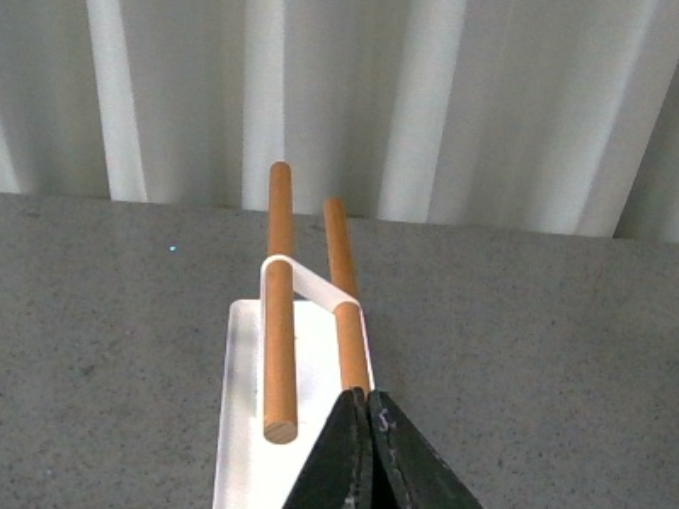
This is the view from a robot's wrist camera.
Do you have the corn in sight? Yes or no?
No.

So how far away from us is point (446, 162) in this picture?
Approx. 0.662 m.

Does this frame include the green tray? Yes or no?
No.

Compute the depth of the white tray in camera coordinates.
Approx. 0.407 m.

